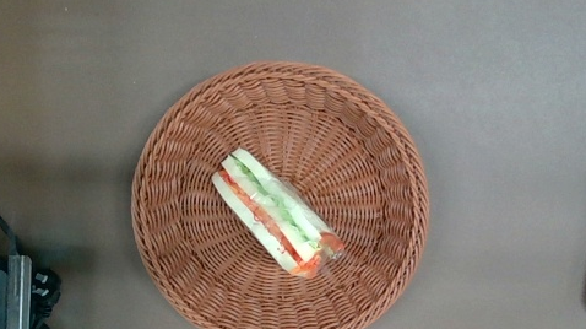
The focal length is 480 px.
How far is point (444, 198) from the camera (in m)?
0.526
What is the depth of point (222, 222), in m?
0.519
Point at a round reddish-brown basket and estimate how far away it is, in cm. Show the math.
Location: (305, 119)
Edge pixels: (133, 207), (428, 207)
Apparent span = 428 - 133 = 295 px
Actual span ≈ 29.2 cm
Depth = focal length * actual span / apparent span = 480 * 29.2 / 295 = 47.5 cm
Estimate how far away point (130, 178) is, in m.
0.521
